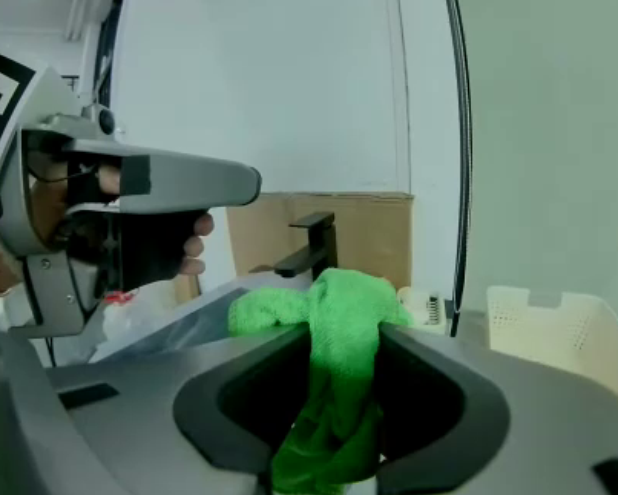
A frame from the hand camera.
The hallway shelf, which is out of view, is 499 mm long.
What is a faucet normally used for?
Dispensing water
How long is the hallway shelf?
499 mm
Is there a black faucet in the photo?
Yes, there is
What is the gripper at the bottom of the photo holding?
A green cloth
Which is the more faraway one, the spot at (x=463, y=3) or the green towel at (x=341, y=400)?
the spot at (x=463, y=3)
